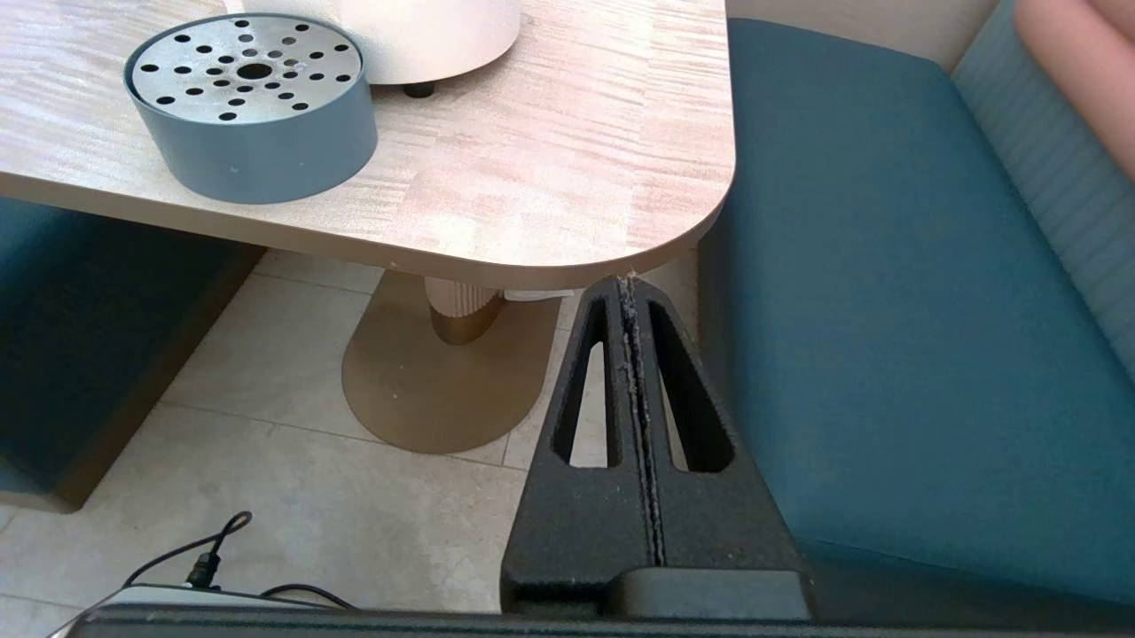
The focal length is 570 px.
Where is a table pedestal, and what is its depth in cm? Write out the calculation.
Location: (439, 395)
Opposite edges: (346, 351), (541, 384)
Apparent span = sqrt((541 - 346)^2 + (384 - 351)^2) = 198 px
Actual span: about 39.5 cm
Depth = focal length * actual span / apparent span = 570 * 39.5 / 198 = 113.7 cm
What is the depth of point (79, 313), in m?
0.80
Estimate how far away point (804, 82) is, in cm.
106.3
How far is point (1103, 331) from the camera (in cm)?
73.1
